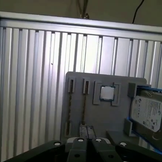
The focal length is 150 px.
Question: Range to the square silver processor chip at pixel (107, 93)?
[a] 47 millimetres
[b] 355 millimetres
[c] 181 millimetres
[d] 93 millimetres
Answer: [b] 355 millimetres

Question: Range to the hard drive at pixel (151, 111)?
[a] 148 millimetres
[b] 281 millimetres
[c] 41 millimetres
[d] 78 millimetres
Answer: [b] 281 millimetres

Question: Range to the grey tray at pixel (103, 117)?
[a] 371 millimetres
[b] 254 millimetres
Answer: [a] 371 millimetres

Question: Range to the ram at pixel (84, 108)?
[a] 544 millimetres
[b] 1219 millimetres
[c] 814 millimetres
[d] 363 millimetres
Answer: [d] 363 millimetres

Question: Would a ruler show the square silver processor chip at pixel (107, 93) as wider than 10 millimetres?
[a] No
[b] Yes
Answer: [b] Yes

